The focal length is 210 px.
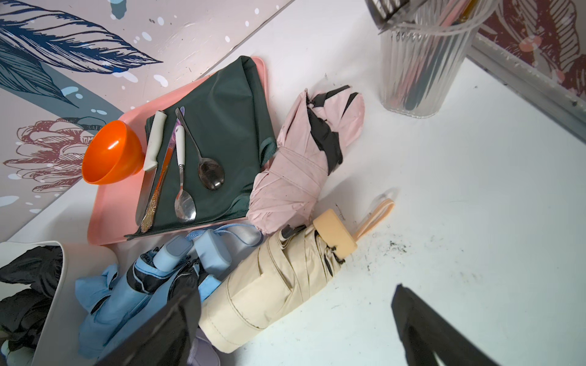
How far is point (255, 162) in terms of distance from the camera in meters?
0.286

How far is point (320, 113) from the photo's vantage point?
227 millimetres

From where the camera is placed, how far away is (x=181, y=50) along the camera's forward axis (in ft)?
1.392

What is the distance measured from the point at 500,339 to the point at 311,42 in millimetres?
407

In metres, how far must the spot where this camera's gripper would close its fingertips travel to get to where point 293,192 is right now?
0.130

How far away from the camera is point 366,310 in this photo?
8.14 inches

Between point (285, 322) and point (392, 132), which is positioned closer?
point (285, 322)

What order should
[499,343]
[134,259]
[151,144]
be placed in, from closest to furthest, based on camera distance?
[499,343], [134,259], [151,144]

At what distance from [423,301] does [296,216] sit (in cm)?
14.6

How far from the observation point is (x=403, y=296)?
0.086 meters

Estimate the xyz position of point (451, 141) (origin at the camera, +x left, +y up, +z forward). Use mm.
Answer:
(-173, 41, 226)

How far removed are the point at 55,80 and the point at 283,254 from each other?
1.729ft

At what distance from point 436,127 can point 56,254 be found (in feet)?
1.855

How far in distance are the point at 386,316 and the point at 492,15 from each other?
1.218ft

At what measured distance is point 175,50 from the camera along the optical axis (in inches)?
16.56

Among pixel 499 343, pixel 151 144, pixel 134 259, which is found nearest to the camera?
pixel 499 343

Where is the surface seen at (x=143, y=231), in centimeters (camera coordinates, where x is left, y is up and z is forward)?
(24.5, -7.7, 33.5)

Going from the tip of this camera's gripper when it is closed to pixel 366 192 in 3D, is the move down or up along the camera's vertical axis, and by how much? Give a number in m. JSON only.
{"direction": "up", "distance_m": 0.038}

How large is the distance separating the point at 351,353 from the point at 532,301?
158 mm

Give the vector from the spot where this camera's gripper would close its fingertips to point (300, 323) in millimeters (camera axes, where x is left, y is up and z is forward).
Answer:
(-7, -95, 129)

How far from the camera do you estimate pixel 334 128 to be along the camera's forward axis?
225 millimetres

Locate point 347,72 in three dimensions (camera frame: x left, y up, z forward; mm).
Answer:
(-78, 148, 301)

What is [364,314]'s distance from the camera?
0.207 m

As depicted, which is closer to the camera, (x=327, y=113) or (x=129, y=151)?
(x=327, y=113)

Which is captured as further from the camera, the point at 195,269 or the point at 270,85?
the point at 270,85

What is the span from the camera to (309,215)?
0.232 m

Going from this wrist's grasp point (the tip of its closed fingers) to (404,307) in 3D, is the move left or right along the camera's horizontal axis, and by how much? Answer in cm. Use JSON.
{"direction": "right", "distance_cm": 4.5}
